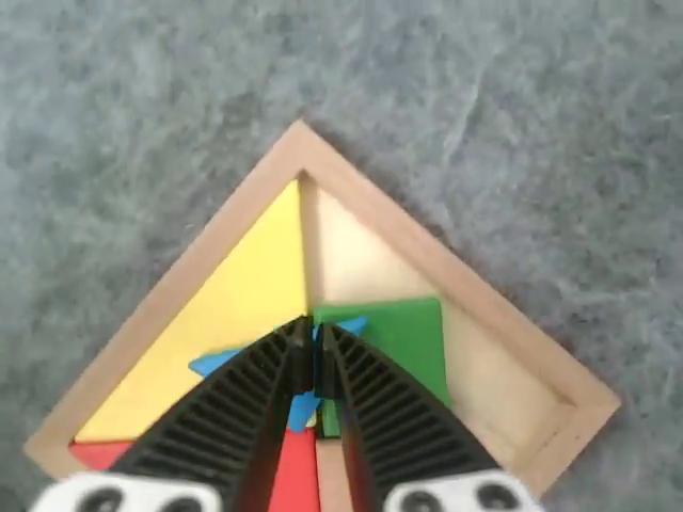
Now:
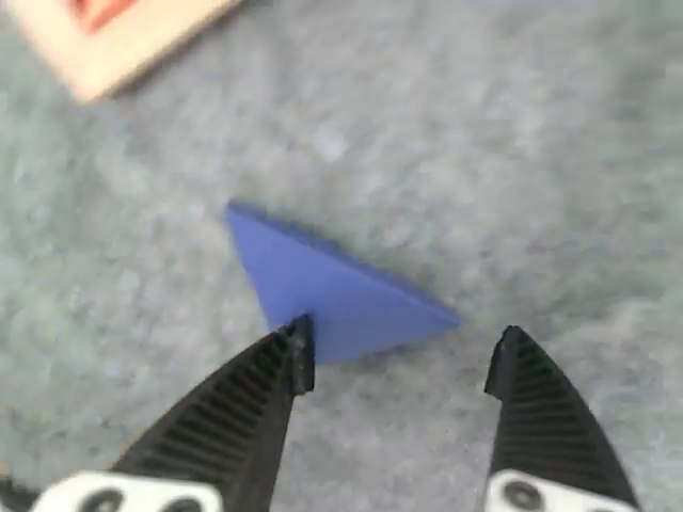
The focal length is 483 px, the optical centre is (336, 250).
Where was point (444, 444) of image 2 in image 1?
out of view
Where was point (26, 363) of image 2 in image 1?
out of view
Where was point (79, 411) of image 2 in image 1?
out of view
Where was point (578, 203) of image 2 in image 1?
out of view
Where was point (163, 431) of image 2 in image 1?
on the gripper
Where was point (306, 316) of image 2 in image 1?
moved
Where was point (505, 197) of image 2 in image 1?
out of view
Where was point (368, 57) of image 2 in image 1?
out of view
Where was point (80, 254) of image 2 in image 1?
out of view
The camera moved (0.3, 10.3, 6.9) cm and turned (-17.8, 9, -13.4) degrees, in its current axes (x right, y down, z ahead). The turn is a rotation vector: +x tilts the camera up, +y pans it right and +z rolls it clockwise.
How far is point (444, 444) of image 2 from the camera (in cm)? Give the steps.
Match in image 1: out of view, so can't triangulate
Depth: about 15.1 cm
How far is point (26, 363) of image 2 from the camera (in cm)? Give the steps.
Match in image 1: out of view, so can't triangulate
Depth: about 12.9 cm
